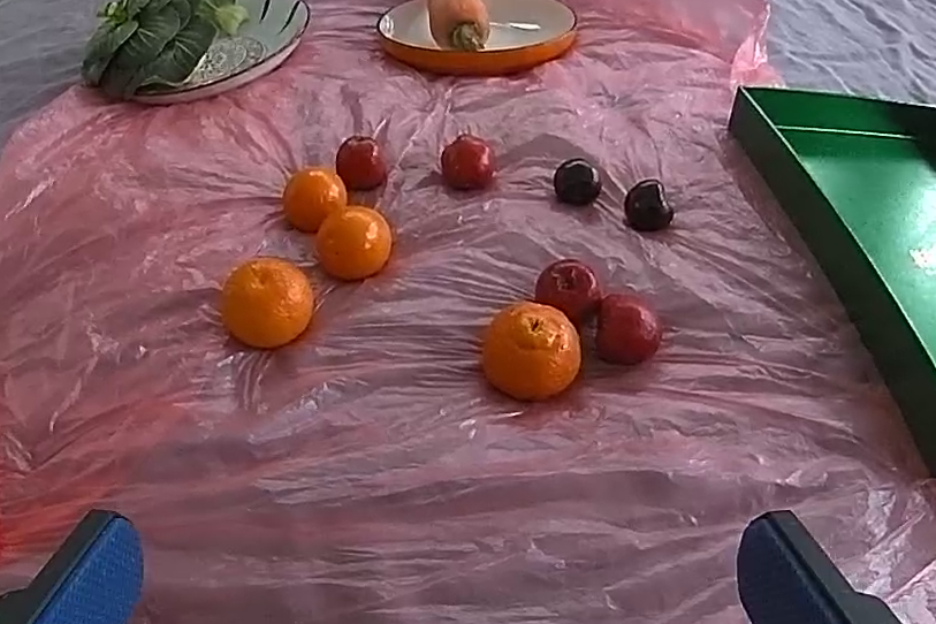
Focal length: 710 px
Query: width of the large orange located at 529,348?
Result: 44 millimeters, roughly.
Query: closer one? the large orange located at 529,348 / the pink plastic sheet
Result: Going with the pink plastic sheet.
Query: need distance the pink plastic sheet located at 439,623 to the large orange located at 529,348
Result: 123 millimeters
